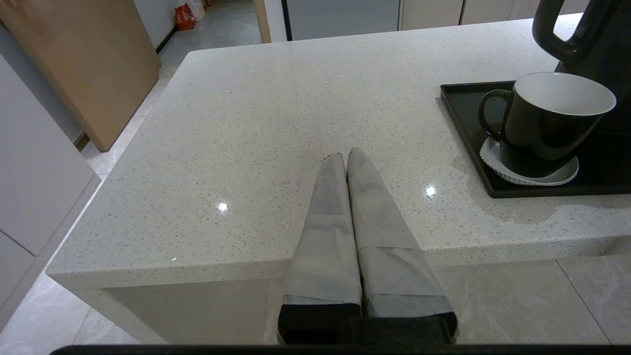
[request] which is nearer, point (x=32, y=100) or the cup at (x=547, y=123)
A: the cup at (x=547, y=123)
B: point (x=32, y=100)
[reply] A: the cup at (x=547, y=123)
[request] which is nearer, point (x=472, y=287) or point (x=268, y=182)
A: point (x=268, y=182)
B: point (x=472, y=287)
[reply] A: point (x=268, y=182)
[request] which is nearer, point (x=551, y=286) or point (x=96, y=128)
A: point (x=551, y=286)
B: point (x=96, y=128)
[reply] A: point (x=551, y=286)
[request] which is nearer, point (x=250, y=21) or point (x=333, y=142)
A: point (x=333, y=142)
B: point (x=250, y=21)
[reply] A: point (x=333, y=142)
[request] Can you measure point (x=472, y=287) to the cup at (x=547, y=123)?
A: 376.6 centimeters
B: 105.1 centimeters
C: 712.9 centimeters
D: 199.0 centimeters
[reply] B: 105.1 centimeters
